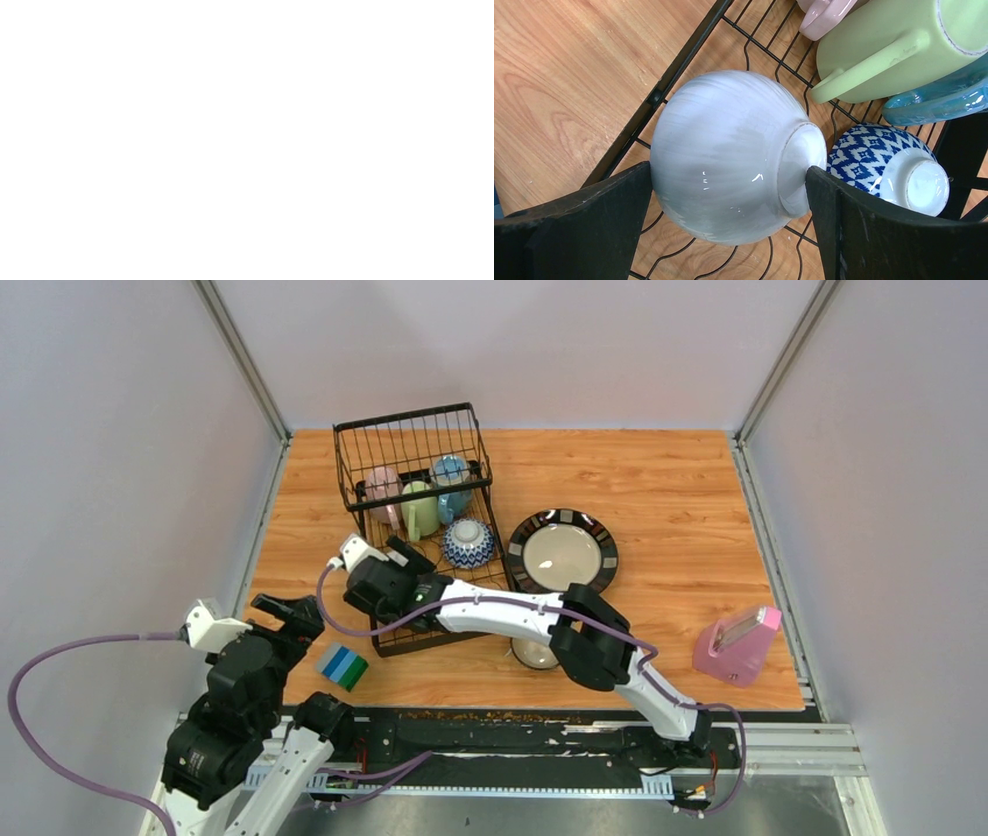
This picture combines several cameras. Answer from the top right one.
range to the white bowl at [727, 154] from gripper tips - 3.0 cm
